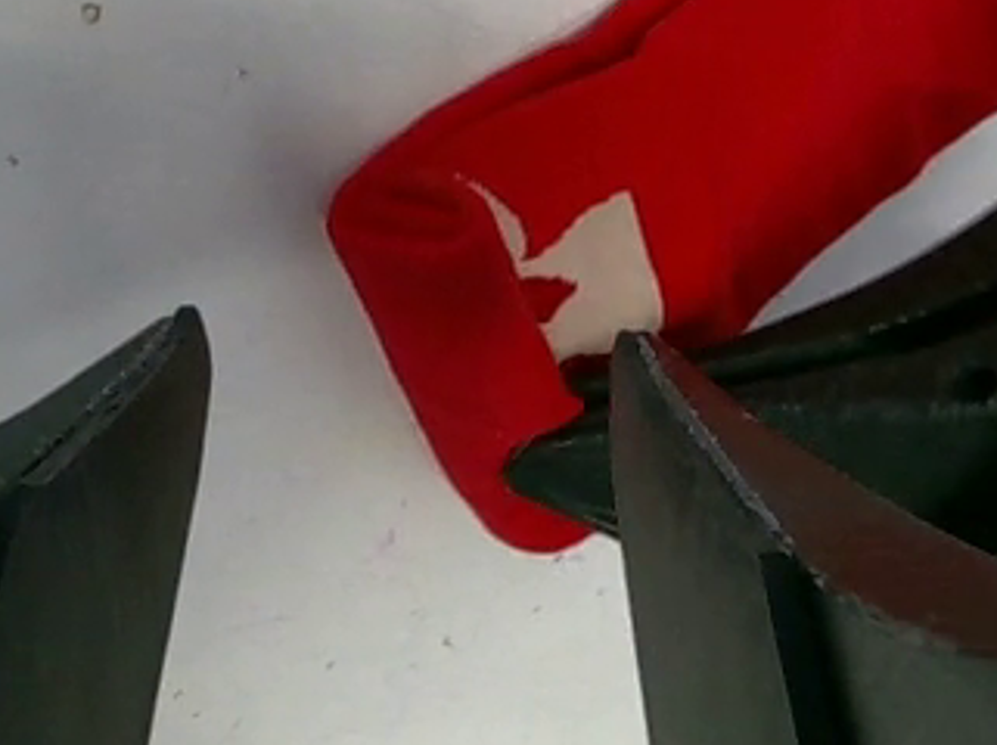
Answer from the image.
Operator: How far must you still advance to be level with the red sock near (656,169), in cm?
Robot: Roughly 7.2 cm.
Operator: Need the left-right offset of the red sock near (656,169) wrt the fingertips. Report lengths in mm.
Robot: Roughly 43 mm to the right.
